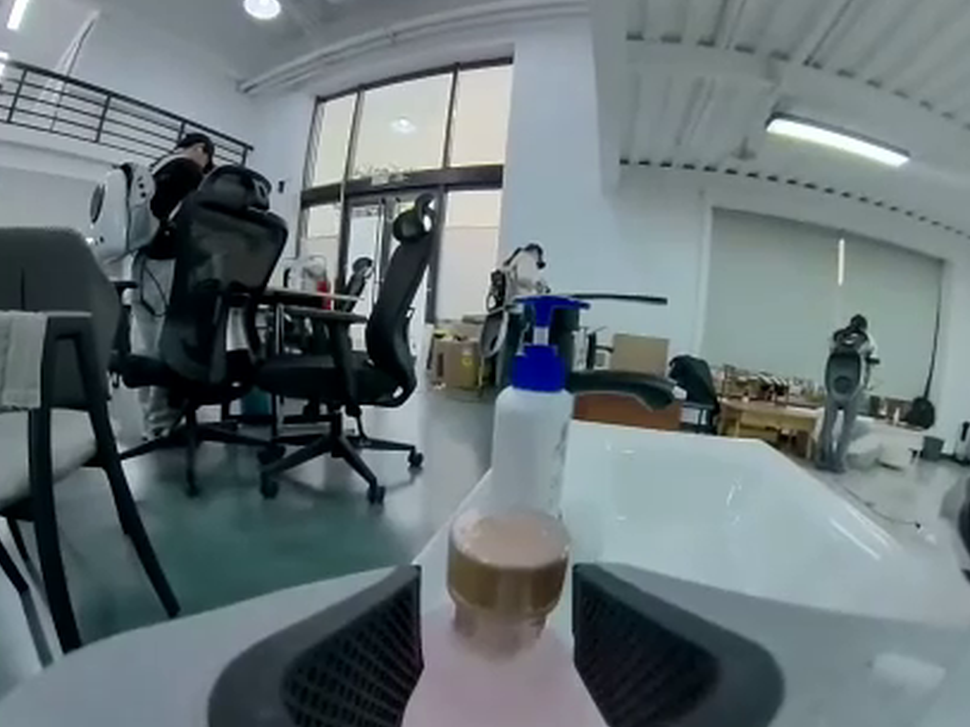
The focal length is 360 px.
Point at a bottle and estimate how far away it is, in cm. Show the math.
Position in the image: (532, 415)
Endpoints: (499, 399), (570, 408)
Apparent size = sqrt((570 - 499)**2 + (408 - 399)**2) = 72 px
Physical size ~ 4.1 cm
Depth = focal length * physical size / apparent size = 360 * 4.1 / 72 = 20.5 cm
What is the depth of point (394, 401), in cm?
137.4
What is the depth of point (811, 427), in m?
2.933
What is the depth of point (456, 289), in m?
4.767
